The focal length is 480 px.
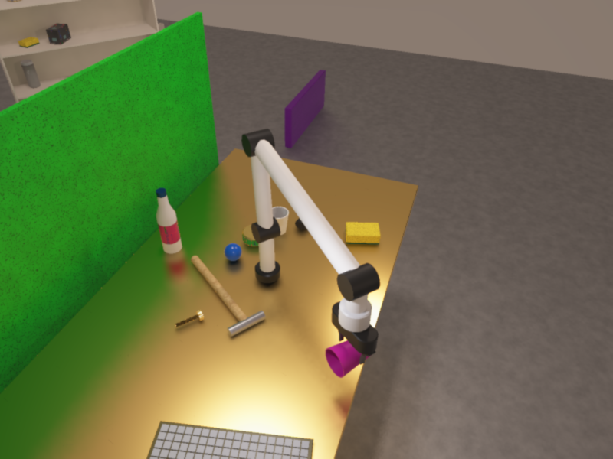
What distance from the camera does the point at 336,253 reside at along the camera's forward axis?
0.996m

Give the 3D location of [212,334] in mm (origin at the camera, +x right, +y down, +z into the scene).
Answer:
(-259, 291, 1317)

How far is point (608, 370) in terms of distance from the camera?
2.149 m

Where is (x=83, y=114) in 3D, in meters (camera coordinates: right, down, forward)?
(-0.629, -0.326, 1.348)

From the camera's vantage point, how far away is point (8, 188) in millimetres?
1167

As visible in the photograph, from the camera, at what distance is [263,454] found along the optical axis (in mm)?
1045

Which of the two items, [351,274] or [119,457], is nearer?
[351,274]

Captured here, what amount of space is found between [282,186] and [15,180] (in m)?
0.668

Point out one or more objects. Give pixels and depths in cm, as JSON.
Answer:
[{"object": "ball", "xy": [233, 252], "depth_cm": 151.3}, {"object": "sponge", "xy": [362, 233], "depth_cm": 161.0}, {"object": "cup", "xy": [345, 356], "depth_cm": 107.6}, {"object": "bottle", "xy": [167, 223], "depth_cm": 149.4}]

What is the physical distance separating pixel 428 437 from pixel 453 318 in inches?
26.01

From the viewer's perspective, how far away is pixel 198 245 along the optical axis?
1.607 metres

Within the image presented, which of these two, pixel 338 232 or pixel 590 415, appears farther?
pixel 590 415

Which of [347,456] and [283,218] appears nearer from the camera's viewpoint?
[283,218]

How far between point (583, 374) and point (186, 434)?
184.8cm

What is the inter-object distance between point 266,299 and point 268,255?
131 millimetres

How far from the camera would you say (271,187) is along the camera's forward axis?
1.881 m

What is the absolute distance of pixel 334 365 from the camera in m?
1.131

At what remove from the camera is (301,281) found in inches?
58.35
